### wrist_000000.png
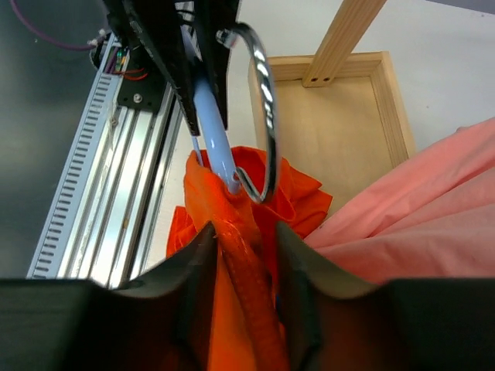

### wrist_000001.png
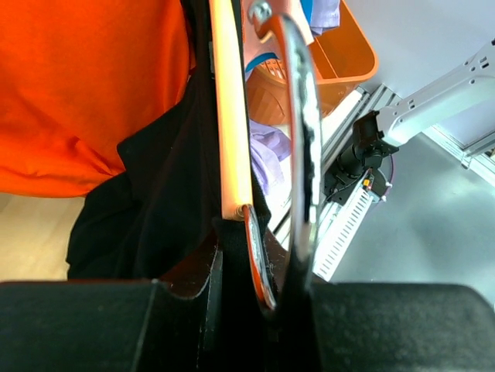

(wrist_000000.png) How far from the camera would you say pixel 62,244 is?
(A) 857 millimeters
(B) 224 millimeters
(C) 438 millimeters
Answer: C
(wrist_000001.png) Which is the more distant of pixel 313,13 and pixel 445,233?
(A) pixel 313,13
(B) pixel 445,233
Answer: B
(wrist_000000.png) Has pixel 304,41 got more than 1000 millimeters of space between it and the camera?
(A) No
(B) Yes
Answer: A
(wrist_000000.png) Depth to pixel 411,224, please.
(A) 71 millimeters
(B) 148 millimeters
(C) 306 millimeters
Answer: C
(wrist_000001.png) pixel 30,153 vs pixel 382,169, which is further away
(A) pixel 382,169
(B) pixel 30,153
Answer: A
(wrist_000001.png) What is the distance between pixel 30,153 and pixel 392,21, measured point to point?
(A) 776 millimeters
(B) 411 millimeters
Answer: A
